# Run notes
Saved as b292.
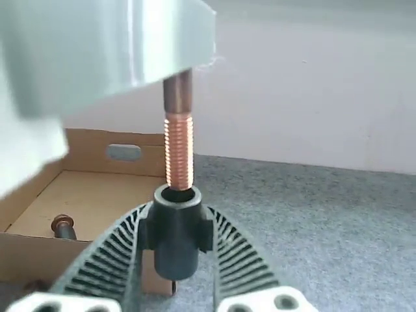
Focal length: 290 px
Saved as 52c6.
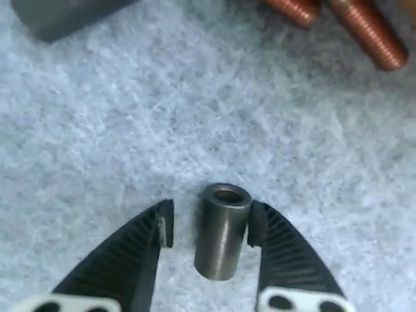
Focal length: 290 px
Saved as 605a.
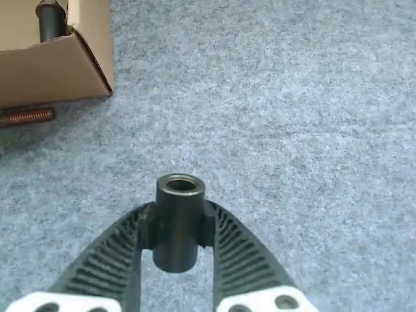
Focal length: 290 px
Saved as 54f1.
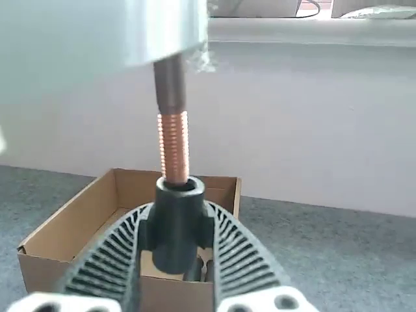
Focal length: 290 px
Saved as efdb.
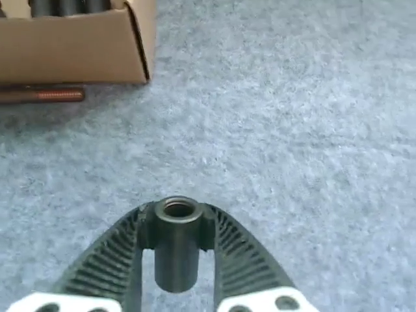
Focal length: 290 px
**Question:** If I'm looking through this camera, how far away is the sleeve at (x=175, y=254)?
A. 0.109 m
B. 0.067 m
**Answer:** A

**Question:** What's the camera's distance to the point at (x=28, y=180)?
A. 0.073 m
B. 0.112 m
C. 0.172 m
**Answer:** C

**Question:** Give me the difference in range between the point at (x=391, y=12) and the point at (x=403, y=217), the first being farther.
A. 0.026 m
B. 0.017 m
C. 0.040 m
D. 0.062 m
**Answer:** D

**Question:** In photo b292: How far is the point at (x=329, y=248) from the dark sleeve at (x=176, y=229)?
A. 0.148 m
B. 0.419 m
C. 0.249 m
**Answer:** C

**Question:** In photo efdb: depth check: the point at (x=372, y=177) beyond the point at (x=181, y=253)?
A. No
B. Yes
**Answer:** B

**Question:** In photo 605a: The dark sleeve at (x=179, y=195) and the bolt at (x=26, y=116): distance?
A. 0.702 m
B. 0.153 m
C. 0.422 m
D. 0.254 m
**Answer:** B

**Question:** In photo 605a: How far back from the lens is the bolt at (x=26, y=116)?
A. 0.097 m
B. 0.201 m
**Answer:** B

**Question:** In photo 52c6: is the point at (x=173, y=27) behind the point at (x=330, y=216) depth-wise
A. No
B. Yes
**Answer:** A

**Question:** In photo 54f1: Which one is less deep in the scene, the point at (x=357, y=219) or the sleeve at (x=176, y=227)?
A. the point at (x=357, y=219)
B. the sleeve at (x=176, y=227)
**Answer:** B

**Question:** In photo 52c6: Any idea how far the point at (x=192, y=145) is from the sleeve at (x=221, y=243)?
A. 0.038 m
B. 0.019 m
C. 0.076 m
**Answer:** A

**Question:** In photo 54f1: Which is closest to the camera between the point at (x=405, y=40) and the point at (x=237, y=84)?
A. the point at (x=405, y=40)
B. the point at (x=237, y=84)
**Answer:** A

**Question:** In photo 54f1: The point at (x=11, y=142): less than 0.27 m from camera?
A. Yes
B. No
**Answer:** B

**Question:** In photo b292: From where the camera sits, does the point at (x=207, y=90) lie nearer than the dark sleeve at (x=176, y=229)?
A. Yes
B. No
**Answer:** B

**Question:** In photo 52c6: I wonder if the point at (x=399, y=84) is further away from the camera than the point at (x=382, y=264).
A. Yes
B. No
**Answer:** B

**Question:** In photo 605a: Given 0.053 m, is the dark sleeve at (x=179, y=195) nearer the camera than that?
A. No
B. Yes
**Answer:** A

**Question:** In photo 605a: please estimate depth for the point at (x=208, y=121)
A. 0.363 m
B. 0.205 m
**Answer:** B

